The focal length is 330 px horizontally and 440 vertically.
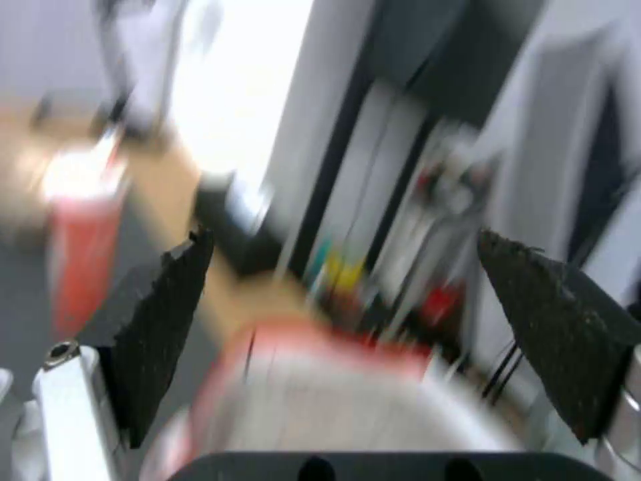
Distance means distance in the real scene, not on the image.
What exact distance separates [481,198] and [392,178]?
1.32m

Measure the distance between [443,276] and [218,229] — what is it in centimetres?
246.1

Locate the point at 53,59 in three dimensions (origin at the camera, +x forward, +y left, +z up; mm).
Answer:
(1175, 979, 491)

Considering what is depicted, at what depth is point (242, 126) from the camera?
91.6cm

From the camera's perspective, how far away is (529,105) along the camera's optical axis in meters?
1.45

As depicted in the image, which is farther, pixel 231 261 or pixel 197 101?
pixel 197 101

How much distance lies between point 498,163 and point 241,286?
233.5 cm

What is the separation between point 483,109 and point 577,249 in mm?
601

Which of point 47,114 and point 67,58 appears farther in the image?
point 67,58

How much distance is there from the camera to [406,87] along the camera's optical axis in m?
0.78

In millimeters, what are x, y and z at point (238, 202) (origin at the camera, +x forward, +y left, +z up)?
(761, 196, 64)

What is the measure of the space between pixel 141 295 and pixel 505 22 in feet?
4.14

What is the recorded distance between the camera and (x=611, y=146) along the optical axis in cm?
114.5

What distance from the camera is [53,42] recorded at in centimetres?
115.5

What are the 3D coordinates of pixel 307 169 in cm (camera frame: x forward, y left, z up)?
(96.5, 4.2, 15.6)

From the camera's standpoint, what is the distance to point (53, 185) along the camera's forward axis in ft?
1.29

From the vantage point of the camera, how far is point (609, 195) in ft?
4.02

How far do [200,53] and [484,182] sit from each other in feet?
6.59

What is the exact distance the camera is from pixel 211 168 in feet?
3.32

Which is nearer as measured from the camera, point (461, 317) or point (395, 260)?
point (395, 260)

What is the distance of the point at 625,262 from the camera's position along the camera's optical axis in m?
2.01

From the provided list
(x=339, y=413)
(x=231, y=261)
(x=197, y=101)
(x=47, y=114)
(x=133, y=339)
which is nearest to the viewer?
(x=133, y=339)

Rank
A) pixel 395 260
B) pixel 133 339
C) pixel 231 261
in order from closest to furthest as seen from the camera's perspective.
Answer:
1. pixel 133 339
2. pixel 231 261
3. pixel 395 260
